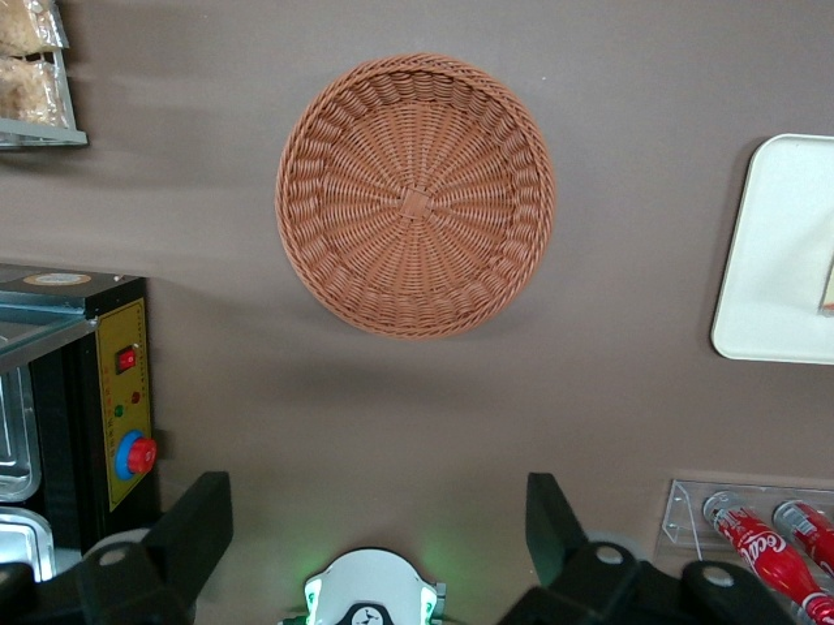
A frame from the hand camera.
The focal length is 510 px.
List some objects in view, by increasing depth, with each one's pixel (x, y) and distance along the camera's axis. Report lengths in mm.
bread package: [29, 90]; 513 mm
metal tray: [20, 461]; 542 mm
round wicker basket: [416, 193]; 569 mm
red soda bottle: [777, 563]; 581 mm
white tray: [778, 270]; 603 mm

